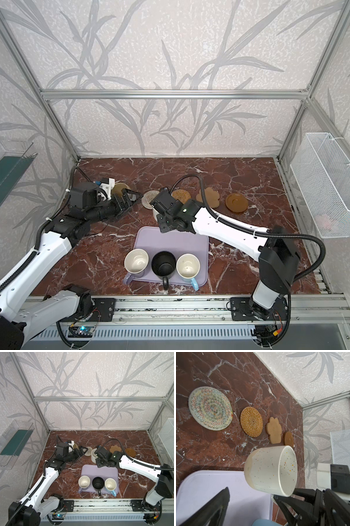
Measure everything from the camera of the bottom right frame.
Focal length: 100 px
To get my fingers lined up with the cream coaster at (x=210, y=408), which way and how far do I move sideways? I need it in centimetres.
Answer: 16.7 centimetres left.
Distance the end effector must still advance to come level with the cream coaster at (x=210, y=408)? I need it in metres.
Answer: About 0.199 metres.
